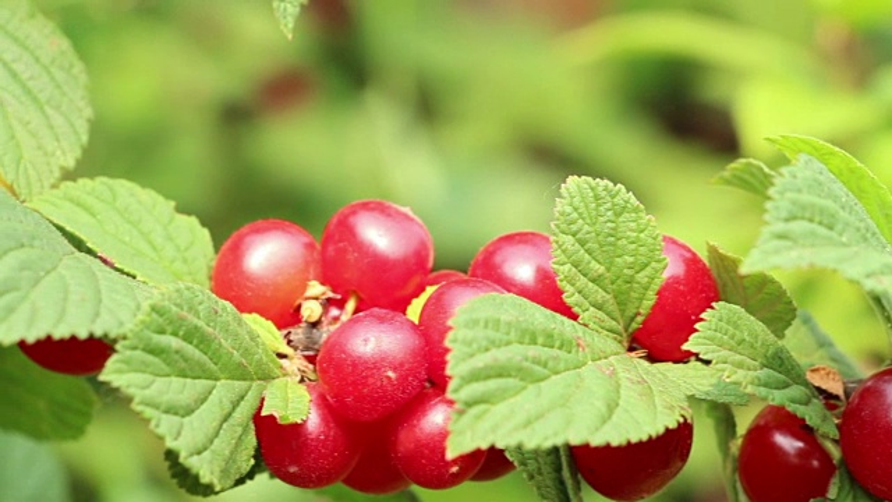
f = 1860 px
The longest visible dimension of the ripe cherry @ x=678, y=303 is 1.3 centimeters.
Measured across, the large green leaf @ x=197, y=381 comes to 2.1 centimeters.
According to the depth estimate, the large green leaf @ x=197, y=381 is 18.8 centimeters from the camera.
